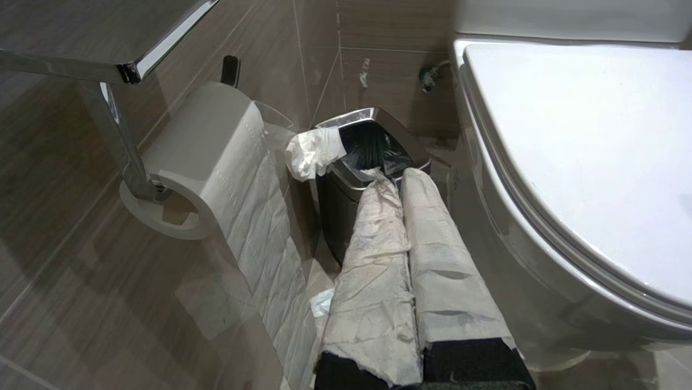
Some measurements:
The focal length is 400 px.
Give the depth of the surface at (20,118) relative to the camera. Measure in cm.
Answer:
22.5
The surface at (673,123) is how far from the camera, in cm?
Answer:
50.1
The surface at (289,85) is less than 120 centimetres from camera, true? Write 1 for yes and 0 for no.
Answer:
1
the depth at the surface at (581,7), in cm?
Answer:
66.8
